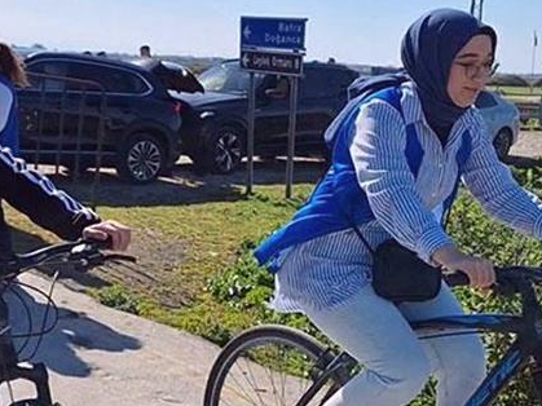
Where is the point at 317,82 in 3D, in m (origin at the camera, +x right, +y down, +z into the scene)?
(0.75, -2.00, 21.29)

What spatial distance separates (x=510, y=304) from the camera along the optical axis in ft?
13.9

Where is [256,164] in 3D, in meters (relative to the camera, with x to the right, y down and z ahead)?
(-0.25, -0.63, 21.30)

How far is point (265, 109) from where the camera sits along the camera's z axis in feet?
66.2

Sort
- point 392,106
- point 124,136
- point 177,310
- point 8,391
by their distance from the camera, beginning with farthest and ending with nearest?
point 124,136 > point 177,310 > point 392,106 > point 8,391

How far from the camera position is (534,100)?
1930 inches

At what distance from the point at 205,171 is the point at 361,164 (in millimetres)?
15339

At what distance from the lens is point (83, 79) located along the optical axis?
53.3ft

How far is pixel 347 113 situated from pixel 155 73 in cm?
1512

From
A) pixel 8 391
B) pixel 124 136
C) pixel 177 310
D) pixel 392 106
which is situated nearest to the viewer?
pixel 8 391

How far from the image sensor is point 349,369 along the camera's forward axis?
14.0 feet

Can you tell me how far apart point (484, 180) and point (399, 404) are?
2.60 feet

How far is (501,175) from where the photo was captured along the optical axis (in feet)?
13.7

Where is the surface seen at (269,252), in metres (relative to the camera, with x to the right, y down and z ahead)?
(-0.01, 0.17, 4.22)

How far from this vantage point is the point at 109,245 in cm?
319

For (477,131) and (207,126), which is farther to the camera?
(207,126)

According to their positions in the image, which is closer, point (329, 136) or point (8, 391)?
point (8, 391)

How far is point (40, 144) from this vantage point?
1573cm

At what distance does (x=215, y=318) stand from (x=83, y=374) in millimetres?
1829

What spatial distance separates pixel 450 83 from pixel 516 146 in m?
24.2

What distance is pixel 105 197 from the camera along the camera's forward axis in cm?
1477

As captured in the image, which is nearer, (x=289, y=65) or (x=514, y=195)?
(x=514, y=195)

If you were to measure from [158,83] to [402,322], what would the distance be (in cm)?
1399
